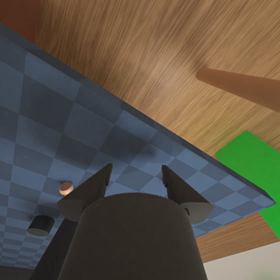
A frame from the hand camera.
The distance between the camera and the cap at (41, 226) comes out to 244 mm.
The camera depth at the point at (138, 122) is 139 mm.
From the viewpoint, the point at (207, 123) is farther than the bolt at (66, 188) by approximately 987 mm.
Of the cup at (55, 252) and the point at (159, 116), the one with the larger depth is the point at (159, 116).
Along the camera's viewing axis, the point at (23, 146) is 159 mm out.
